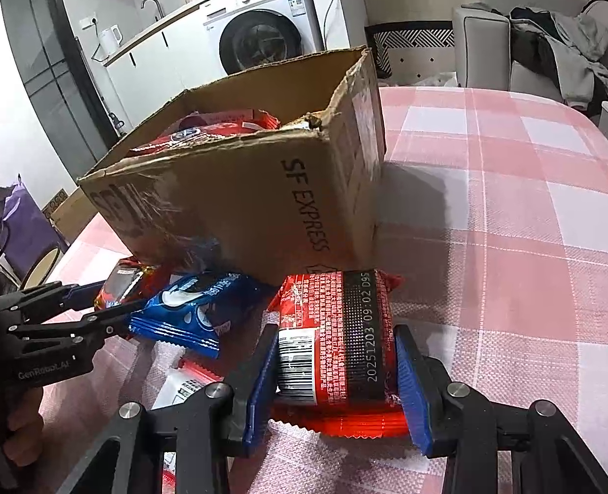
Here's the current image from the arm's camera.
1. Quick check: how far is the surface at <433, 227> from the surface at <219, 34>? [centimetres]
Approximately 200.1 centimetres.
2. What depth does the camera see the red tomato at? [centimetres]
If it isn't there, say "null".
null
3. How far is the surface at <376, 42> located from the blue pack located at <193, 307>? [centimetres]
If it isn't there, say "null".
Approximately 224.9 centimetres.
